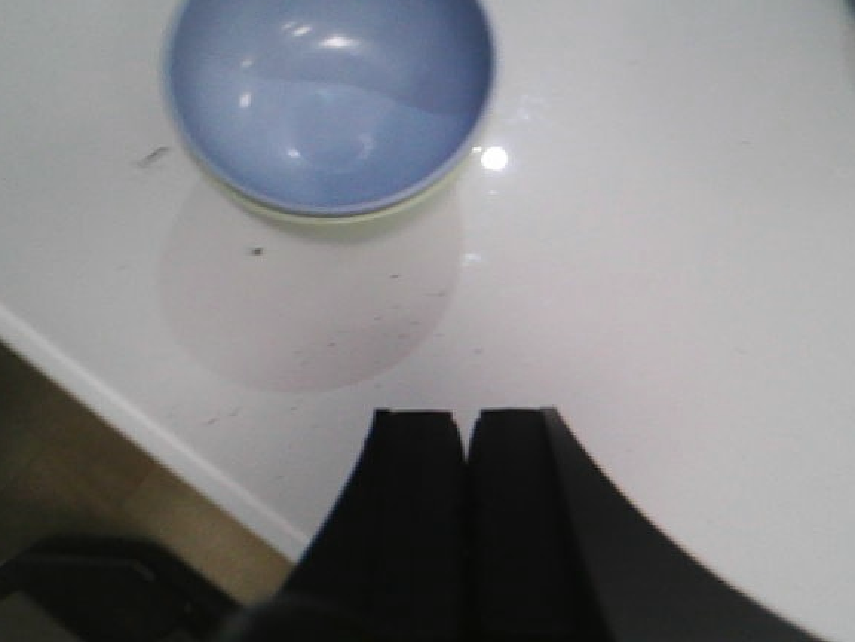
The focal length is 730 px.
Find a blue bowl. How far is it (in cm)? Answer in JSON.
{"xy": [330, 51], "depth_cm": 35.2}
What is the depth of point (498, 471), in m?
0.100
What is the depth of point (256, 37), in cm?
33.3
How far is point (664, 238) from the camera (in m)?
0.357
